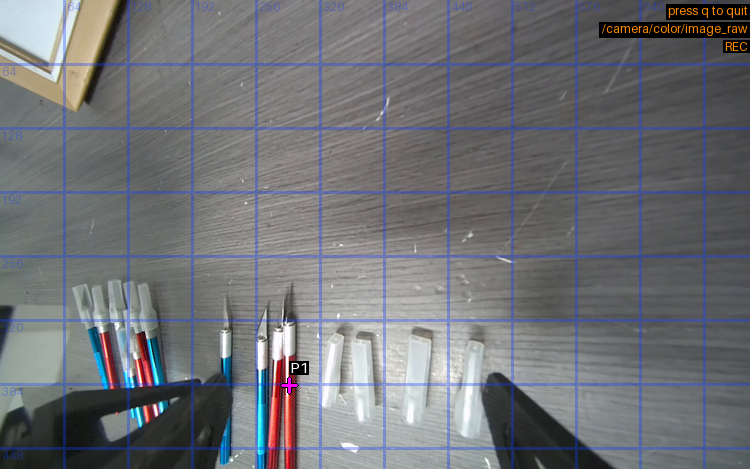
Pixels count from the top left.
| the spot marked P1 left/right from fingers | Left: 2 inches |
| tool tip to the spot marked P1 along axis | 2 inches |
